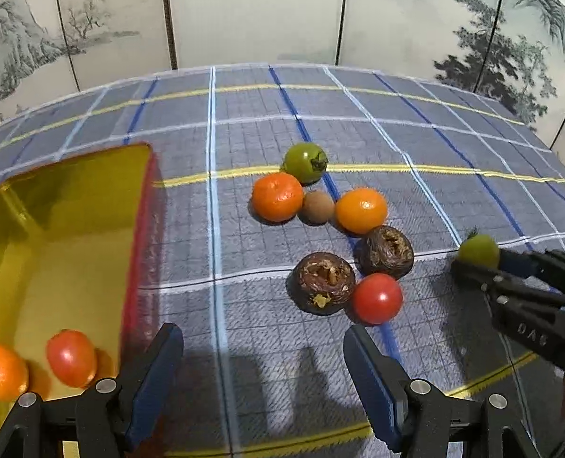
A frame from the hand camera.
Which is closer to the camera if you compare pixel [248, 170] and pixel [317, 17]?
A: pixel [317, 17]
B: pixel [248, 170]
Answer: B
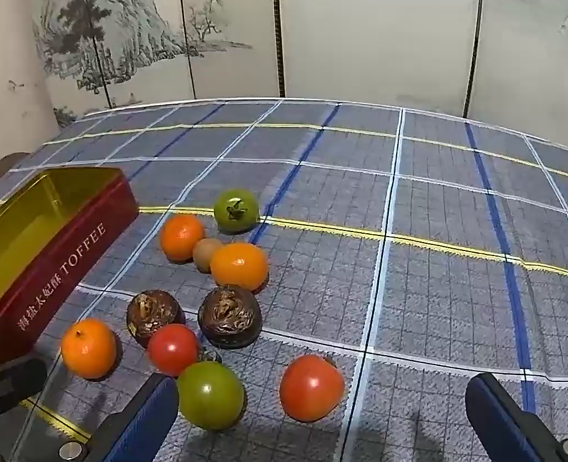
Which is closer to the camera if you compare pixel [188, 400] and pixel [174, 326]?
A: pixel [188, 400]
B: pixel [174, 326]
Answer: A
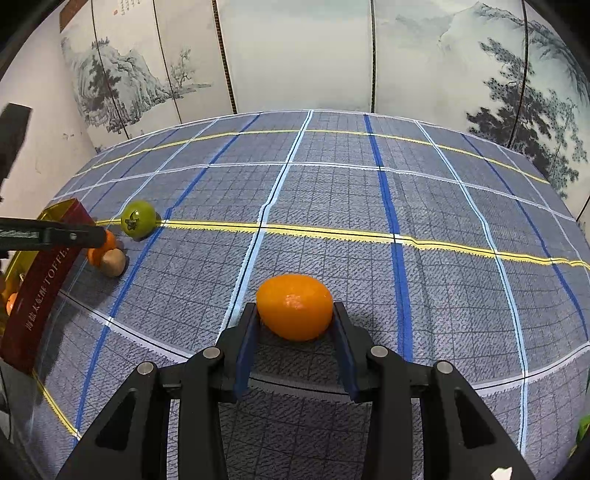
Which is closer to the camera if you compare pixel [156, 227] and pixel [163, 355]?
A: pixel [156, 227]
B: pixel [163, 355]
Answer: B
